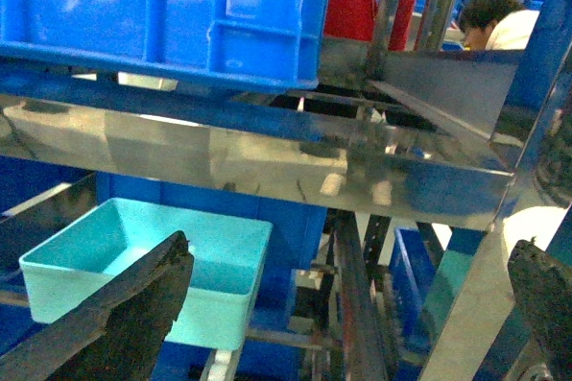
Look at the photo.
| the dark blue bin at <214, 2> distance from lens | 175 mm. |
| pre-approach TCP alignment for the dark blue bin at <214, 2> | Left 56 mm and up 44 mm. |
